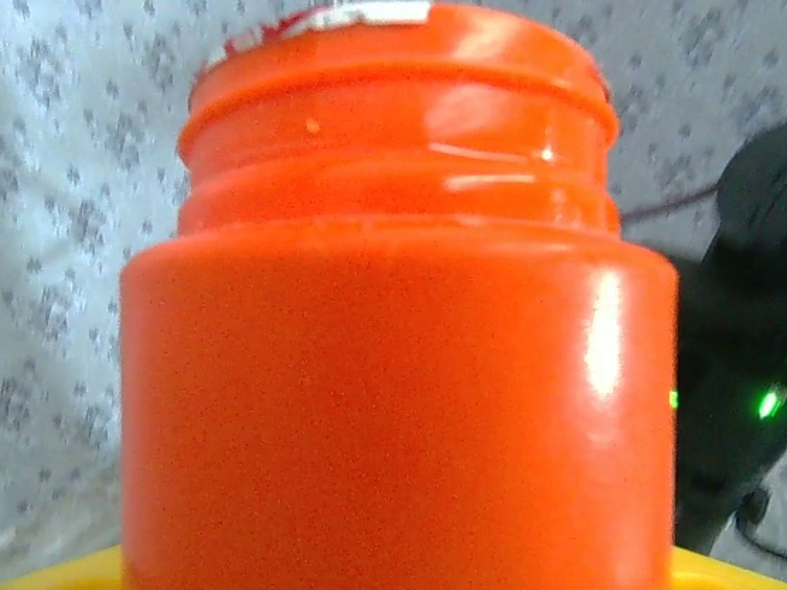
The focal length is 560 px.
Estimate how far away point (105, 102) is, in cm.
50.4
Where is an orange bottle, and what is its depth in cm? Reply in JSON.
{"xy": [398, 333], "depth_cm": 4.5}
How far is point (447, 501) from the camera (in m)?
0.046
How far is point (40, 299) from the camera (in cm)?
49.3
